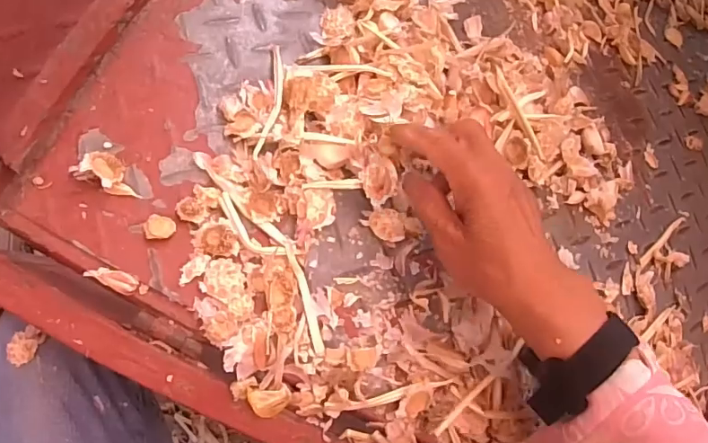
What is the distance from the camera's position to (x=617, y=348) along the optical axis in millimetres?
276

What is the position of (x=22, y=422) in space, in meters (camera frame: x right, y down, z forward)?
(-0.225, 0.145, 0.316)

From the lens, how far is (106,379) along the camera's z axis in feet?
1.21

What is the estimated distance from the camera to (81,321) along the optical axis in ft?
0.95

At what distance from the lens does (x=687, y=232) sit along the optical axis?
48.7 cm

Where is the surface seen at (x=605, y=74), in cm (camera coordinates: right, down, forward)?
(26.7, -14.7, 51.8)

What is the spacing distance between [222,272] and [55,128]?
0.15 meters

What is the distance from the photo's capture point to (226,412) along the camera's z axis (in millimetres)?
308

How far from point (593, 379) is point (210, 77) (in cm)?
31.5

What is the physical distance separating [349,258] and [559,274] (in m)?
0.14

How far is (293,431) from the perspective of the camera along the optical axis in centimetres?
31.7

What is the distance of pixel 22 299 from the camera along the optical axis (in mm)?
276

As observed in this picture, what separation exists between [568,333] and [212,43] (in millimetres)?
308

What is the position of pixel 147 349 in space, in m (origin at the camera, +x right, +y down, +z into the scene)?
(-0.118, 0.075, 0.299)

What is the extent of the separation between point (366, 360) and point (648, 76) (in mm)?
452

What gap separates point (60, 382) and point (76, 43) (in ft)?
0.76

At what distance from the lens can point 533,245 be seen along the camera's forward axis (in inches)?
12.04

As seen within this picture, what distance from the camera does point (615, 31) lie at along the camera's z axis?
20.87 inches
